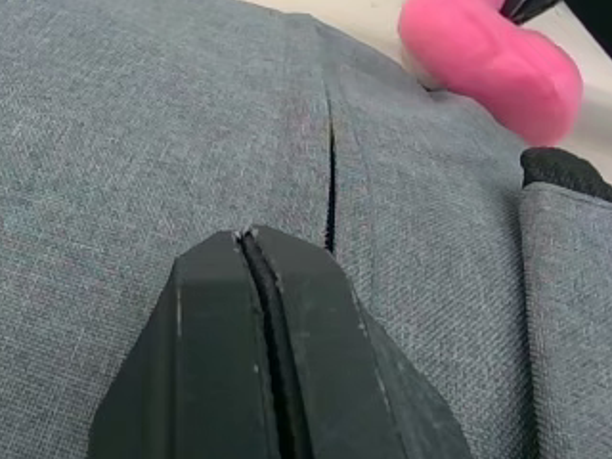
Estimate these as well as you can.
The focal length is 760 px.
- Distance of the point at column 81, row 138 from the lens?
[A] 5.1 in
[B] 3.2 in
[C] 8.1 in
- [A] 5.1 in
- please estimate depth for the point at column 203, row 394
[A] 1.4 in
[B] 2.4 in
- [B] 2.4 in
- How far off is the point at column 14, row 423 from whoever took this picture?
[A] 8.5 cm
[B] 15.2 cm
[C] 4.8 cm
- [A] 8.5 cm
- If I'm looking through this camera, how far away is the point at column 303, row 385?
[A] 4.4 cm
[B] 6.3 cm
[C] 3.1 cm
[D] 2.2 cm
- [B] 6.3 cm
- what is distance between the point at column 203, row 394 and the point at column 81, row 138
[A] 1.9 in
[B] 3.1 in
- [B] 3.1 in
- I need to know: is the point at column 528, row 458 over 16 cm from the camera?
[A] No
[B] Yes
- [A] No
